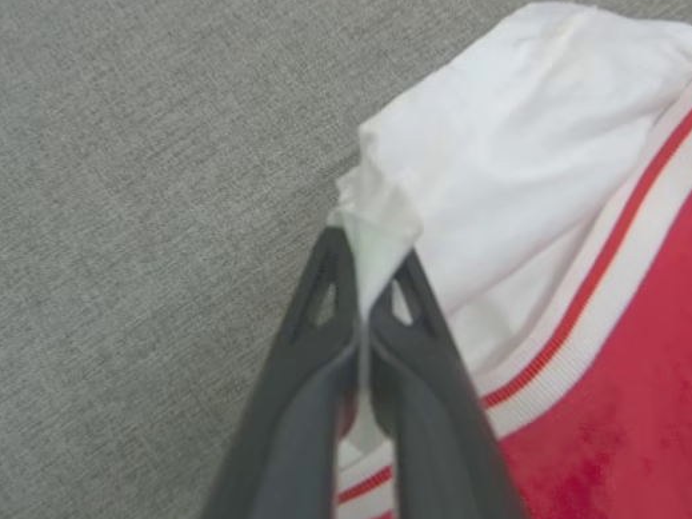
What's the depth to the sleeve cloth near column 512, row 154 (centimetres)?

Roughly 16.1 cm

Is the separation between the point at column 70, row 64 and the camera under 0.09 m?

No

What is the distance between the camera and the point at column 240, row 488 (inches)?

Roughly 2.6 in

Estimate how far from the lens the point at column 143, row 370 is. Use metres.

Roughly 0.173 m

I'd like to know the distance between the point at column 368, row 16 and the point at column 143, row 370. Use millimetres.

Roughly 119 mm

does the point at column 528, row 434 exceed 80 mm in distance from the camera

Yes

